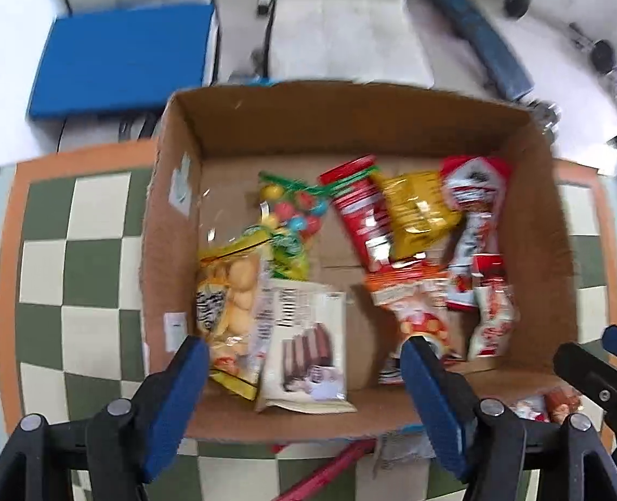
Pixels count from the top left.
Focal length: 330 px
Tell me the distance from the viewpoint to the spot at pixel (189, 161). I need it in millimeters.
277 millimeters
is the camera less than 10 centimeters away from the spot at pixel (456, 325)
no
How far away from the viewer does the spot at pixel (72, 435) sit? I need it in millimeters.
63 millimeters
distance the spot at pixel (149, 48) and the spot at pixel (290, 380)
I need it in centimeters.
74.5 centimeters
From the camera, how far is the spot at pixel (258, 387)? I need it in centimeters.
22.8 centimeters
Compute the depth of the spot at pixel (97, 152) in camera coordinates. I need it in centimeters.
32.1 centimeters
